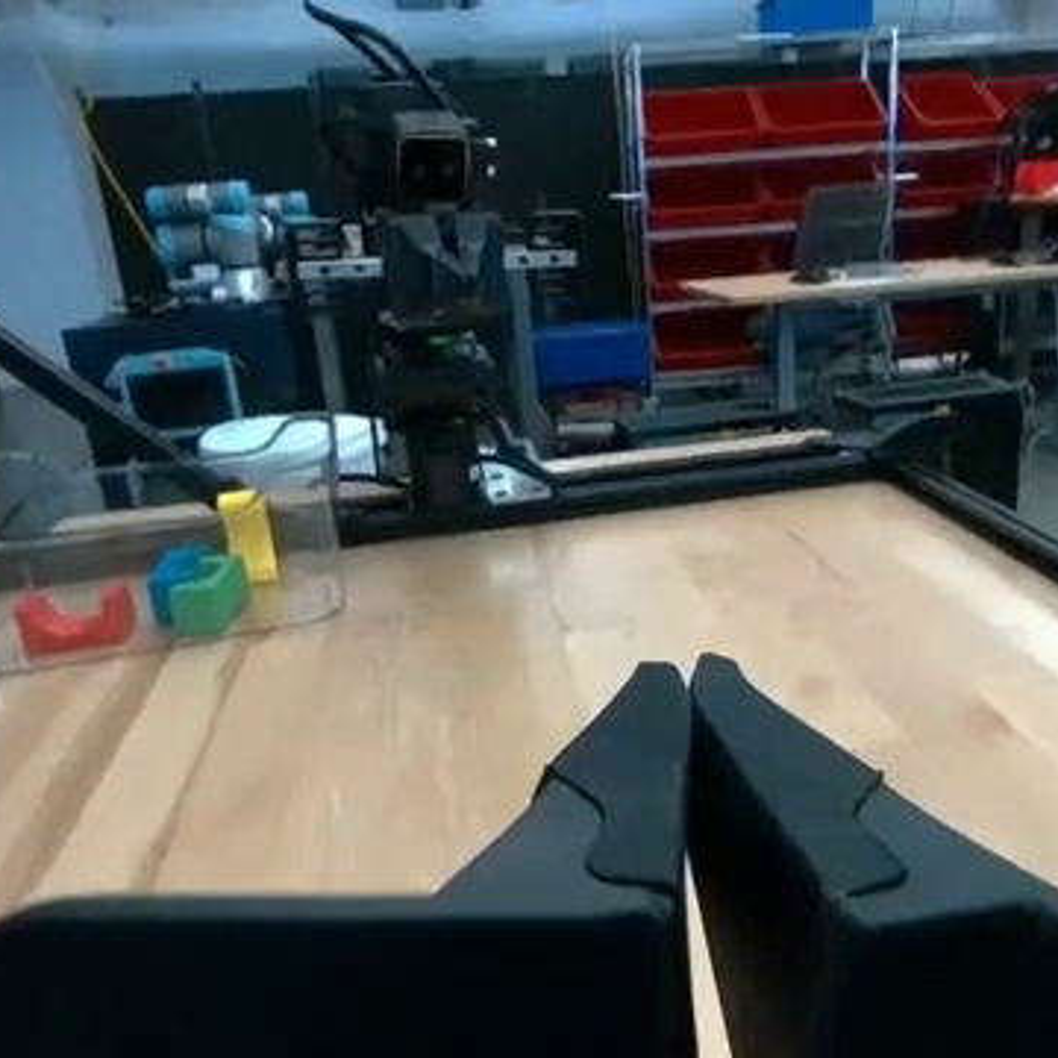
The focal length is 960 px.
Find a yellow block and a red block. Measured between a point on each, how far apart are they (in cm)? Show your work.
Yellow block: at (236, 504), depth ≈ 58.5 cm
Red block: at (54, 633), depth ≈ 57.5 cm
Difference in the image plane ≈ 13.3 cm
Depth difference = 58.5 − 57.5 = 1.0 cm
Total distance = √(difference in the image plane² + depth difference²) = √(13.3² + 1.0²) = 13.3 cm
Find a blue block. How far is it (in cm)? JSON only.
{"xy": [177, 568], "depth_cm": 57.7}
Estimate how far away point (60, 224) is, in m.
4.347
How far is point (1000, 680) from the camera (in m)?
0.478
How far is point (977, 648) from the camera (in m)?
0.510
